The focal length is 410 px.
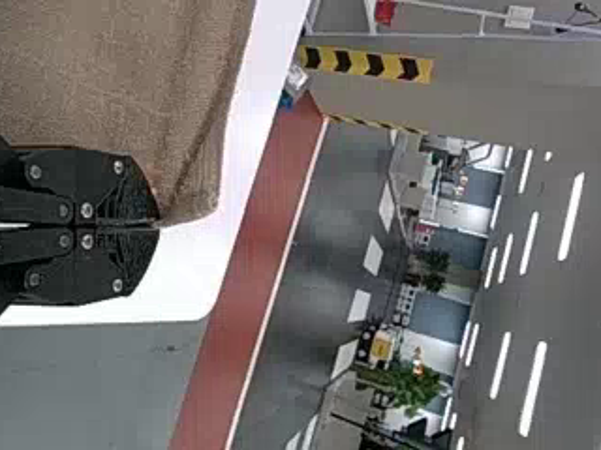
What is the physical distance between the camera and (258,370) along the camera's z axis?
3339 mm

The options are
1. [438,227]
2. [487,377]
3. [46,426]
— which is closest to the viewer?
[46,426]

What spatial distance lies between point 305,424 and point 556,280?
406.6cm

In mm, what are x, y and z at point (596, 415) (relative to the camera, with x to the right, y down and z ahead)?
(2645, 1707, 3658)

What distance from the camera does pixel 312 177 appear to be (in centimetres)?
340.5

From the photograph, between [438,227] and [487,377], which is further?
[438,227]

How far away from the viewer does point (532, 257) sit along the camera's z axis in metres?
7.58

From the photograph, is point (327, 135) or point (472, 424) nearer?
point (327, 135)

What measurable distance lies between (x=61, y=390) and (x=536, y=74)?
2460mm

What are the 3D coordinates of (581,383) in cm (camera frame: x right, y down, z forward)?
(282.6, 160.0, 411.4)

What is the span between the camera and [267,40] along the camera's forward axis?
1.755 feet

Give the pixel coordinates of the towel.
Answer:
(96, 75)

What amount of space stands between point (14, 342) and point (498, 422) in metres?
7.59

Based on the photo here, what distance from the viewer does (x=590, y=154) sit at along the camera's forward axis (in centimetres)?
249.8

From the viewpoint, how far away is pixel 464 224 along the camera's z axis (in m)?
14.06

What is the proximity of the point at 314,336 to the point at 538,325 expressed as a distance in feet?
11.97

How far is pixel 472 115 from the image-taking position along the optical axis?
2.45 metres

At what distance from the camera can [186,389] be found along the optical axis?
2327mm
